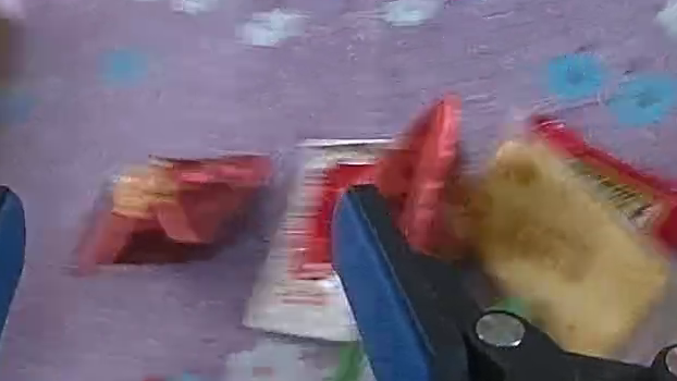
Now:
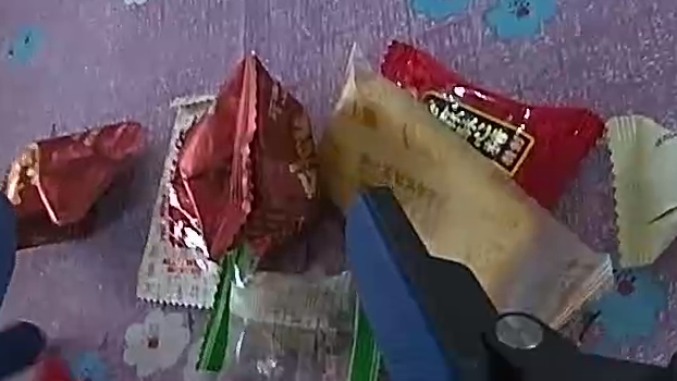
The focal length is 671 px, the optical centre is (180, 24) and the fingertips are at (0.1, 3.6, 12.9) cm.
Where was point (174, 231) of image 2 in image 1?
[296, 264]
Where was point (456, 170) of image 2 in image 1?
[606, 229]
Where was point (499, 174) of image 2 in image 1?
[636, 235]
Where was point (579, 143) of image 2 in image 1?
out of view
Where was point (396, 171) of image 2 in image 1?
[547, 225]
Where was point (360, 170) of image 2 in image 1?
[509, 222]
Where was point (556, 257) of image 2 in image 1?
out of view
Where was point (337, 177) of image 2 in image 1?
[485, 228]
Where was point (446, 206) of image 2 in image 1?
[595, 258]
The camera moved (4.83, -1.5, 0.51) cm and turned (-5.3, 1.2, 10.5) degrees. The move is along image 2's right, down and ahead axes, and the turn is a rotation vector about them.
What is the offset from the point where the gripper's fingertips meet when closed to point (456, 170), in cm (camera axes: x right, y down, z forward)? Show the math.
Same point in image 1: (606, 229)
Lens distortion: too large to triangulate
Estimated depth ≈ 13.9 cm
Right of the camera ≈ 6.2 cm
Down from the camera ≈ 3.3 cm
From the fingertips = (right, down, depth) - fingertips = (6.2, 3.3, 13.9) - (0.1, 3.6, 12.9) = (6.1, -0.3, 1.0) cm
Between the fingers? no
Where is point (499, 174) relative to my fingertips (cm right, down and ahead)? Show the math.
Same point in image 1: (636, 235)
Lens distortion: too large to triangulate
Estimated depth ≈ 13.2 cm
Right of the camera ≈ 6.9 cm
Down from the camera ≈ 3.3 cm
From the fingertips = (right, down, depth) - fingertips = (6.9, 3.3, 13.2) - (0.1, 3.6, 12.9) = (6.8, -0.3, 0.3) cm
Between the fingers? no
